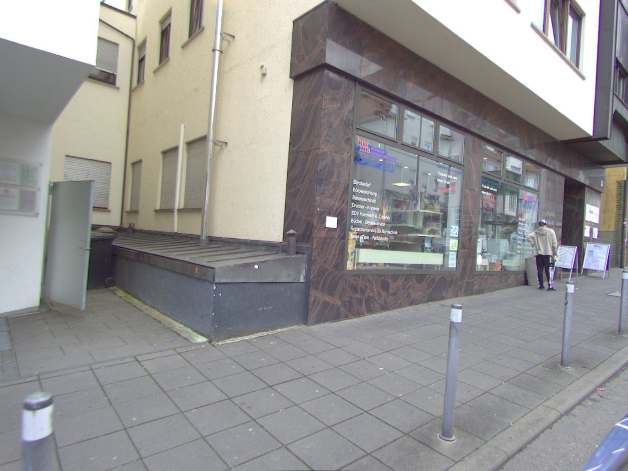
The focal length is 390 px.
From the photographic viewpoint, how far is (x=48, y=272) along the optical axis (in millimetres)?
6218

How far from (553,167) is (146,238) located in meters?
11.0

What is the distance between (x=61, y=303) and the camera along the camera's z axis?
20.0 ft

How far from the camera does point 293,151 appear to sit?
19.2 feet

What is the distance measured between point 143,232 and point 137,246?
13.4 ft

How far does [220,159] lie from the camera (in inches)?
307

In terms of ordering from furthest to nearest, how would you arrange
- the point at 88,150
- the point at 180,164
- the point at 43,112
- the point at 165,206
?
the point at 88,150 > the point at 165,206 > the point at 180,164 > the point at 43,112

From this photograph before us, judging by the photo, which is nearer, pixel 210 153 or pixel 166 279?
pixel 166 279

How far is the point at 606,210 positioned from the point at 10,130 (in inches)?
787

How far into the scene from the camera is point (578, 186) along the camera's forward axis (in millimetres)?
13136

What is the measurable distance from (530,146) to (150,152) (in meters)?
10.2

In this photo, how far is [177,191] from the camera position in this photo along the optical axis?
9369mm

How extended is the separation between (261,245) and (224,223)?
4.88 ft

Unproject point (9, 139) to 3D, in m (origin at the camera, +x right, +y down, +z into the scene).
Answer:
(-4.50, -1.36, 5.75)

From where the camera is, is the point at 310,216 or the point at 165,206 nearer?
the point at 310,216

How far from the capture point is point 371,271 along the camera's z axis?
20.4ft

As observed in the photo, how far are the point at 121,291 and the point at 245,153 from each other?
3.43 meters

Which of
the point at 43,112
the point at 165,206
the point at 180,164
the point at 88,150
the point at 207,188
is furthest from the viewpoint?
the point at 88,150

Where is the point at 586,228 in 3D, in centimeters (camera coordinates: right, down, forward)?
(908, -24, 1297)

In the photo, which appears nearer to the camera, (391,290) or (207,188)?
(391,290)

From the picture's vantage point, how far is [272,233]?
6.27 meters

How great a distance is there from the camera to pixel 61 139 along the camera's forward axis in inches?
480

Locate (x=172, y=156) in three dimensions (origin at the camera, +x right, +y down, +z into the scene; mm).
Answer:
(-3681, -1966, 10109)
